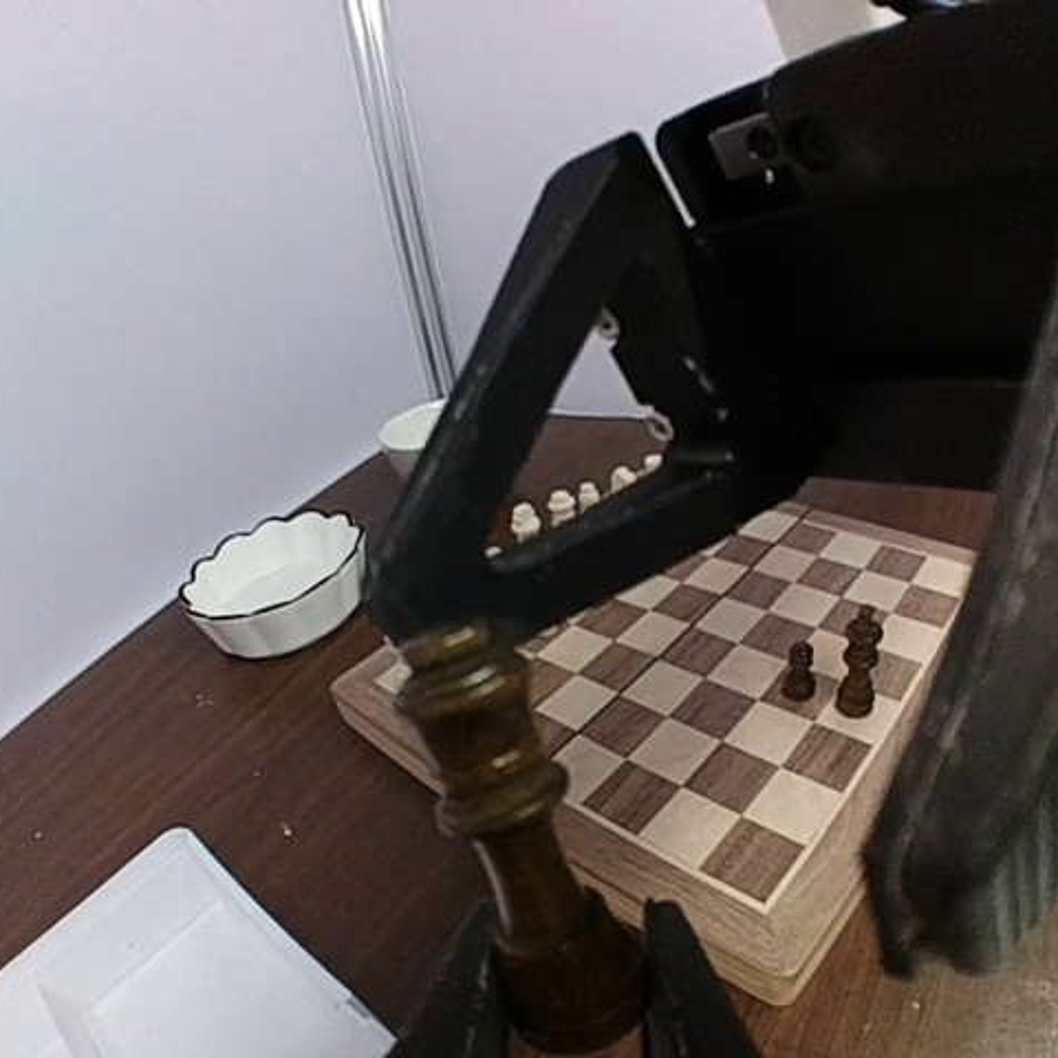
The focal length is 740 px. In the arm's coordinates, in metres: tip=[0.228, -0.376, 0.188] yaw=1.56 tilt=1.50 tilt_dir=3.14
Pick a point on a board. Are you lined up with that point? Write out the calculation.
Board: at (715, 772)
Spot straight below the gripper: (578, 936)
Error right in the image: about 0.034 m
Error up in the image: about 0.163 m
Image right, in the arm's axes = (cos(yaw), sin(yaw)) = (cos(1.56), sin(1.56)) = (0.011, 1.000)
Image up, in the arm's axes = (-sin(yaw), cos(yaw)) = (-1.000, 0.011)
Move = error right * image right + error up * image up = 0.034 * (0.011, 1.000) + 0.163 * (-1.000, 0.011) = (-0.163, 0.036) m
New position = tip + move = (0.228, -0.376) + (-0.163, 0.036) = (0.065, -0.340) m
Length of the move = sqrt((-0.163)^2 + 0.036^2) = 0.167 m
Lined up (within 0.02 m)? 0.167 >= 0.02, so no
